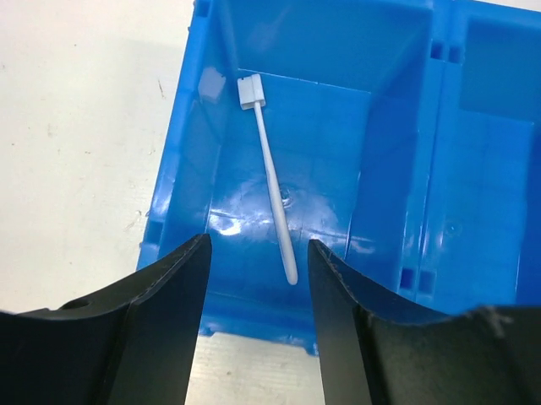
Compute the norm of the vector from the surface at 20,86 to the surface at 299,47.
10.2 inches.
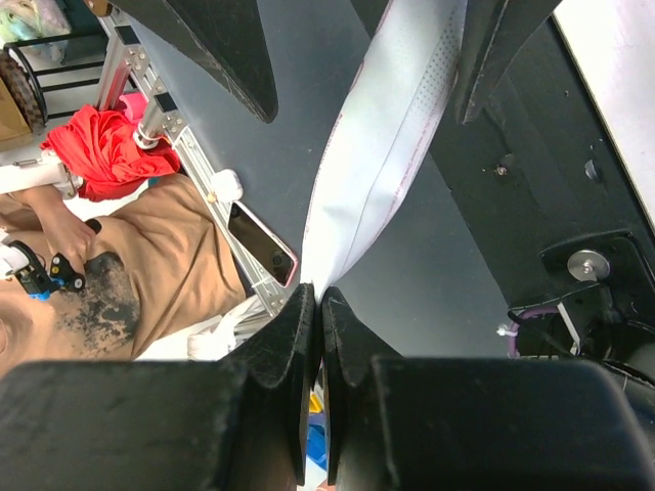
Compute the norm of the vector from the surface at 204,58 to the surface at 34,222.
37.1 inches.
